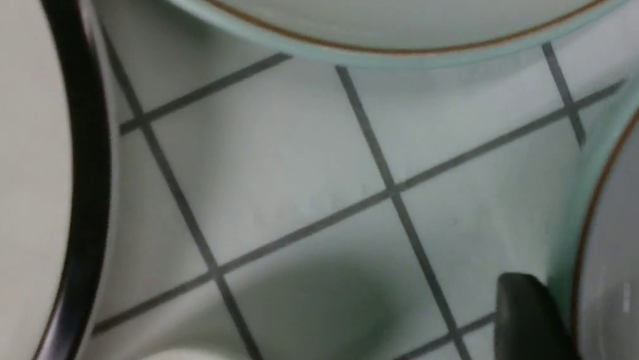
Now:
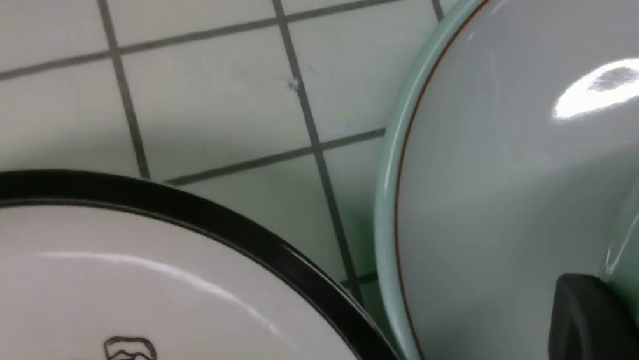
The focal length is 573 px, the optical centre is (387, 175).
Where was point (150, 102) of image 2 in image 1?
out of view
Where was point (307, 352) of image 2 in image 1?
out of view
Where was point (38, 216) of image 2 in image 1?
out of view
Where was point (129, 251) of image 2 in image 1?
out of view
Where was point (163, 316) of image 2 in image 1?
out of view
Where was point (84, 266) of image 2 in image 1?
out of view
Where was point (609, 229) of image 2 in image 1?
out of view
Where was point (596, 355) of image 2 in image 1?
on the gripper
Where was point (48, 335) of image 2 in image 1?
out of view
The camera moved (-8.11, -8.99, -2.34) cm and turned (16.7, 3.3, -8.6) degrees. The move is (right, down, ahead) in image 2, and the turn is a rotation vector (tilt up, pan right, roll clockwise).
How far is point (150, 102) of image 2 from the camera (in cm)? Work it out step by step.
In image 1: out of view, so can't triangulate
Depth ≈ 15.5 cm
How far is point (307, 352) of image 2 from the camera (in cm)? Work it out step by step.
In image 1: out of view, so can't triangulate
Depth ≈ 14.0 cm
